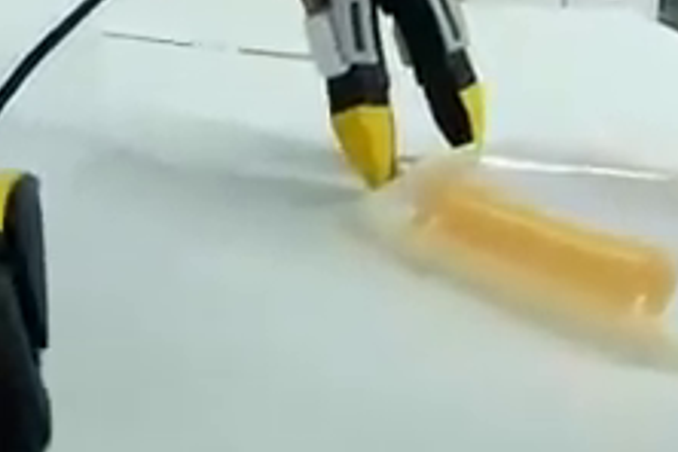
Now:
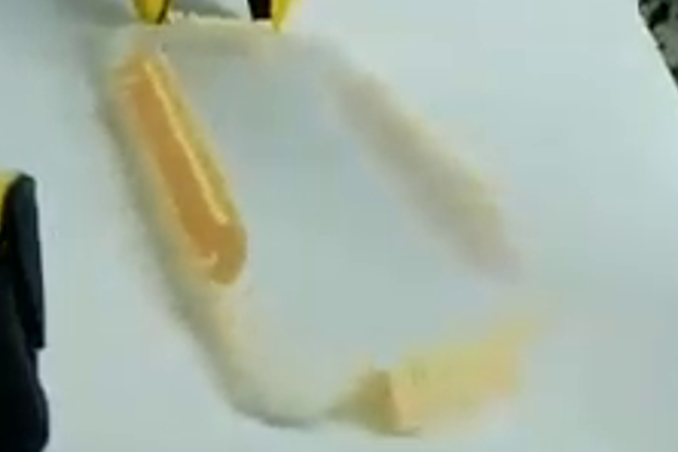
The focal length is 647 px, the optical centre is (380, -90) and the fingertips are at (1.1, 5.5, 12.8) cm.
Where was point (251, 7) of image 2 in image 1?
[449, 138]
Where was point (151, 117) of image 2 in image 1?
[499, 237]
